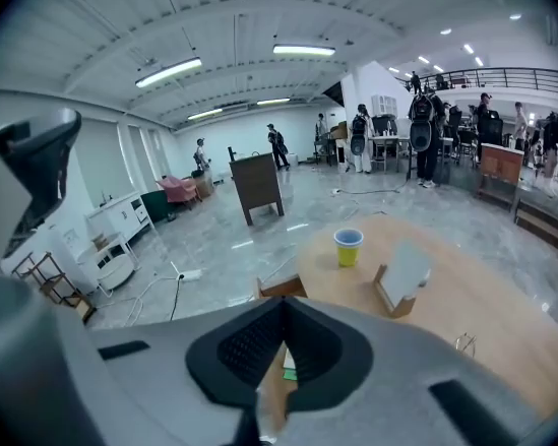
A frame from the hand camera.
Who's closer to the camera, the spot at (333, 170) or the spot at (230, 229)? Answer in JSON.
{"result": "spot at (230, 229)"}

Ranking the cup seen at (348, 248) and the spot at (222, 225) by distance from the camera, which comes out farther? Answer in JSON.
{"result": "spot at (222, 225)"}

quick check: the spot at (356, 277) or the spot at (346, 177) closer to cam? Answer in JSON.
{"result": "spot at (356, 277)"}

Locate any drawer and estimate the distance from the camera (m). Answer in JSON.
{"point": [280, 287], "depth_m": 0.45}

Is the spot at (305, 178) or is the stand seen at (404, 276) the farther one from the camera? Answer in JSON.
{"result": "spot at (305, 178)"}

